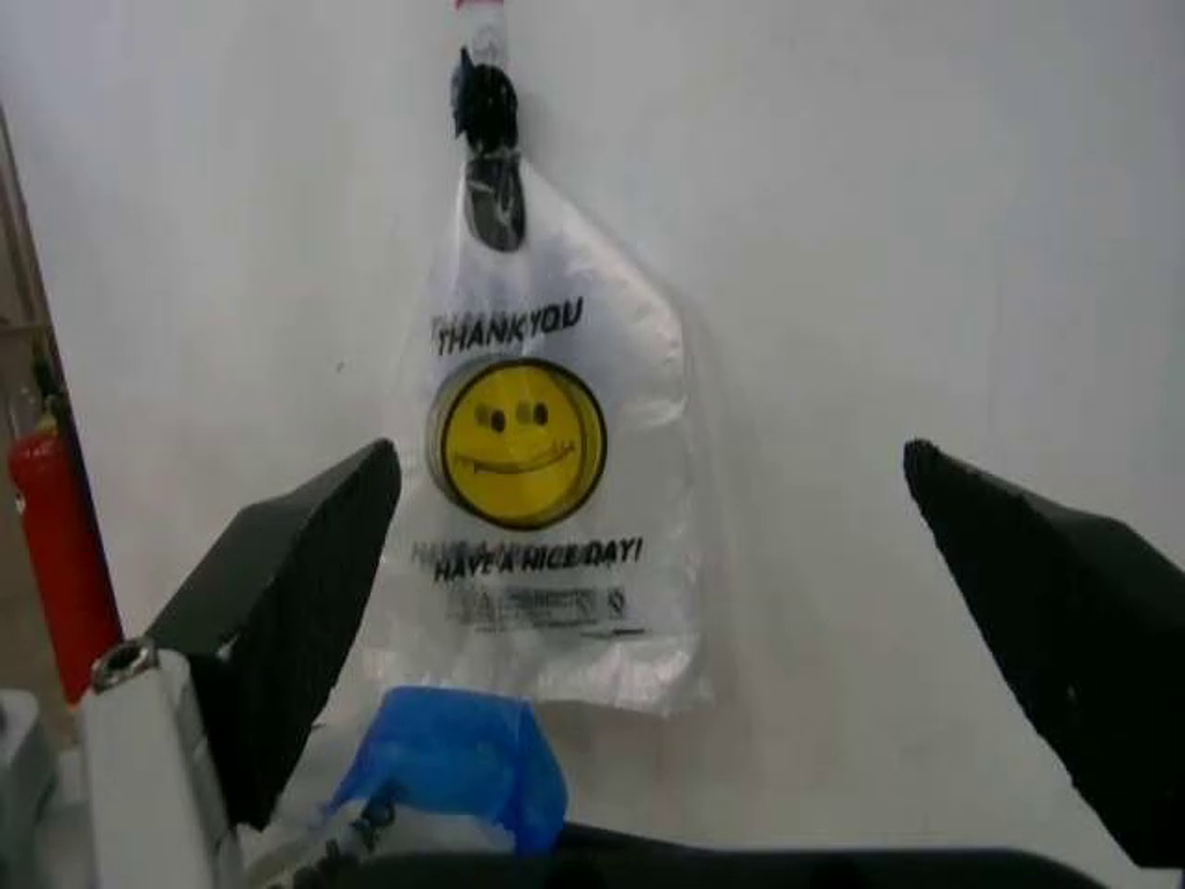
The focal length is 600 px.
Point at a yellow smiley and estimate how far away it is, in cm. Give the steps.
Position in the image: (515, 426)
Edge pixels: (430, 444), (604, 444)
Size in the image = 604 - 430 = 174 px
Real size ≈ 16.7 cm
Distance from the camera = focal length × real size / size in the image = 600 × 16.7 / 174 = 57.6 cm
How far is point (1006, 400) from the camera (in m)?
0.438
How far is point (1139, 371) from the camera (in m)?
0.407
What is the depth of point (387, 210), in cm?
61.6
